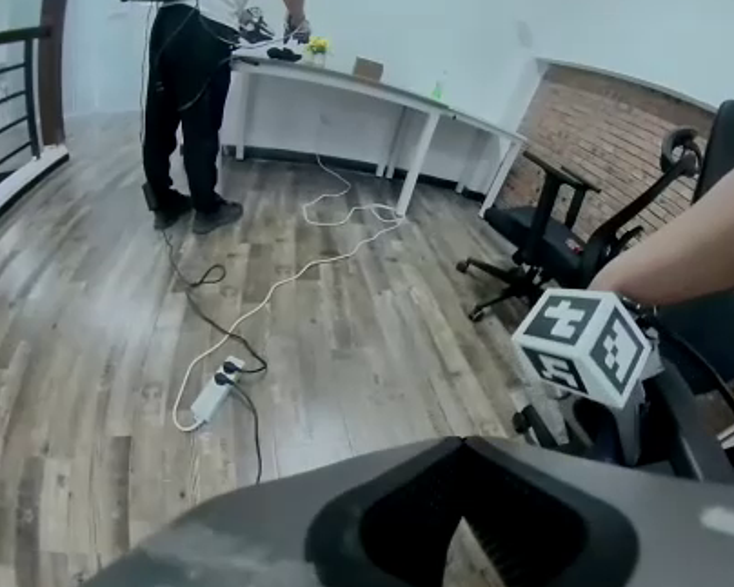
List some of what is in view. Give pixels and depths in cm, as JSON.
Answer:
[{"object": "white desk", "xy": [406, 100], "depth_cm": 129.0}]

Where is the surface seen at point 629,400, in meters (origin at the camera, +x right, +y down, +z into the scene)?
(0.230, 0.101, 0.163)

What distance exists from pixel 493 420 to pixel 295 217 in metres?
1.38

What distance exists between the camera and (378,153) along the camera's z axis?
2.19 metres

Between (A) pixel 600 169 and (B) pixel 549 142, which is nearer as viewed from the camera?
(A) pixel 600 169

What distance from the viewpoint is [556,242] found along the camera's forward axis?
95.0 cm

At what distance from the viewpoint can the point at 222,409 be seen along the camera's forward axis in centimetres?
74.3

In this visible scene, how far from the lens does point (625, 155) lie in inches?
41.86

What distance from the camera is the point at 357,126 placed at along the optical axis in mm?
2019

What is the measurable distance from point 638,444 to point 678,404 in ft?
0.21

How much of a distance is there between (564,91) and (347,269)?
2090mm

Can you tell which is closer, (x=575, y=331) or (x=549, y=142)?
(x=575, y=331)

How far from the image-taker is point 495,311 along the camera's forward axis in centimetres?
124.0

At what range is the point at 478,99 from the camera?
1.86 metres

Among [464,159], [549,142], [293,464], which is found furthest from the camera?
[464,159]

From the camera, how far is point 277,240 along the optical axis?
4.428 feet

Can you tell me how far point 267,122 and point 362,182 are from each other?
0.84m

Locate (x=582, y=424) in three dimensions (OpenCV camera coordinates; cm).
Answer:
(22.7, 14.9, 22.0)
